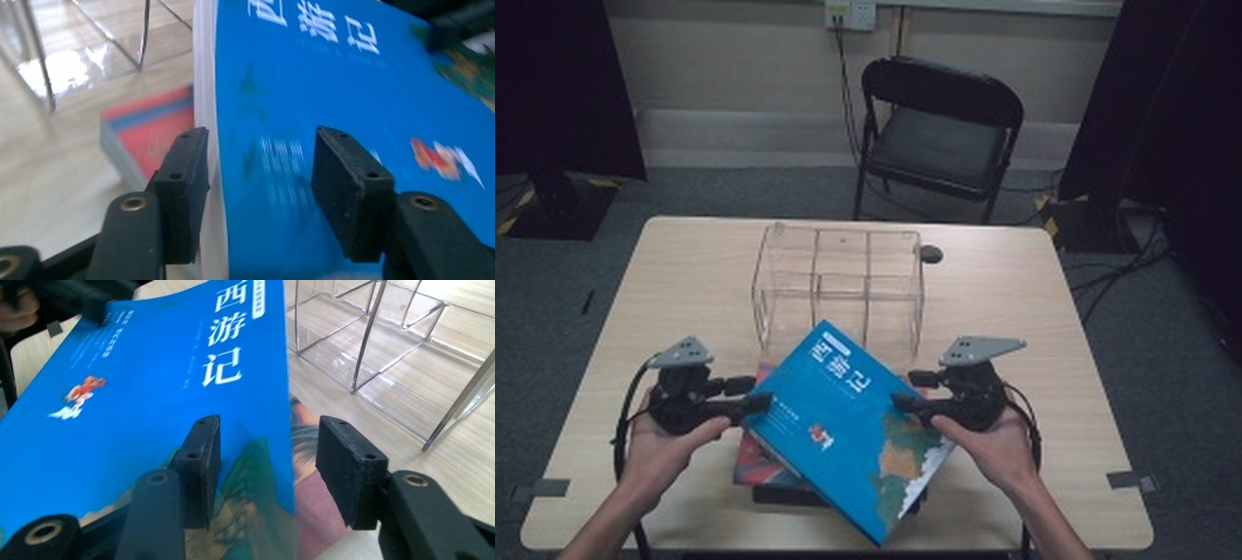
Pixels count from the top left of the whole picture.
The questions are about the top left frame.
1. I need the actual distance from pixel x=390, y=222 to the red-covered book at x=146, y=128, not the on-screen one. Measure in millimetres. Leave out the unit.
120
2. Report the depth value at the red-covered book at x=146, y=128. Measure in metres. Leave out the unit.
0.153
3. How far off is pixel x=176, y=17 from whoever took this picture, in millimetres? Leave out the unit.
310
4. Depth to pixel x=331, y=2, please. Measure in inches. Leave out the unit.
7.3
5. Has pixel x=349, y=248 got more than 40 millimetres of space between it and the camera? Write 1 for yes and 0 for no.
1
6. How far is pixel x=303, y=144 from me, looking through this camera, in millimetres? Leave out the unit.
111
